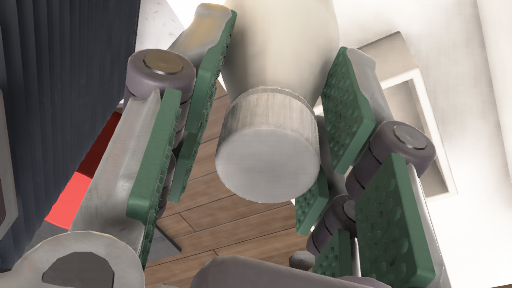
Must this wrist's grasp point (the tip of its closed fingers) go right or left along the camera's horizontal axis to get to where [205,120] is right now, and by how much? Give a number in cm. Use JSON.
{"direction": "left", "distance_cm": 2.2}

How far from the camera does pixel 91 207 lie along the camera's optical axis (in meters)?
0.063

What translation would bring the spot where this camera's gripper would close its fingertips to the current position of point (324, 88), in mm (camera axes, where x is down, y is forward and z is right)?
(-10, 6, 22)

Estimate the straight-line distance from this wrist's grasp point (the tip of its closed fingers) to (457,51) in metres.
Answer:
0.215

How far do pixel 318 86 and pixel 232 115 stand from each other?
39mm

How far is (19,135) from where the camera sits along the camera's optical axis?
1.447 ft

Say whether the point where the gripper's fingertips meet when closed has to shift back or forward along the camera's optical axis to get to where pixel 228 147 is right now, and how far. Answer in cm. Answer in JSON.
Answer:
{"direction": "back", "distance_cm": 3.7}

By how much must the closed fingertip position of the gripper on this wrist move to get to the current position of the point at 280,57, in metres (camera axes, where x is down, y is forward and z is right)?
(-0.017, -0.014, 0.004)

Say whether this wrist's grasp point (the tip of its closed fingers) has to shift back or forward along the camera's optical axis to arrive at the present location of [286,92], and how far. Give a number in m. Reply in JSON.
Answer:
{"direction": "back", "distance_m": 0.027}

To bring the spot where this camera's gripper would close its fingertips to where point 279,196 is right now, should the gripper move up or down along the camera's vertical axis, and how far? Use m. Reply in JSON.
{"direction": "down", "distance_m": 0.025}

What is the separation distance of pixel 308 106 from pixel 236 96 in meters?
0.024

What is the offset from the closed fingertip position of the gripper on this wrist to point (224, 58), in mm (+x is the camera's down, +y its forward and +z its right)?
(-20, 3, -14)

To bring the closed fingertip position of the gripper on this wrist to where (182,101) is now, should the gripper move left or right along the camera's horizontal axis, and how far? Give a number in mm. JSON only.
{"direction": "left", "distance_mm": 21}

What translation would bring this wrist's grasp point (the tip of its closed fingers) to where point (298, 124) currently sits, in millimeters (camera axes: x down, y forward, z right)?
(6, -38, 7)

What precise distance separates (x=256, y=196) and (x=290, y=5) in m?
0.070

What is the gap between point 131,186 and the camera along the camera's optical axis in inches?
2.49

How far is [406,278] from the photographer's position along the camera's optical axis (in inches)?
2.75

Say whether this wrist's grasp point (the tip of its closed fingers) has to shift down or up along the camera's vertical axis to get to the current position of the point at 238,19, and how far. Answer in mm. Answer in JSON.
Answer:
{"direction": "up", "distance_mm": 34}

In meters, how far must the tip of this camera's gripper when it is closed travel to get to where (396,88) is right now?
0.198

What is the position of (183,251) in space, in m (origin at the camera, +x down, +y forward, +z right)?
(0.473, 1.715, -0.319)
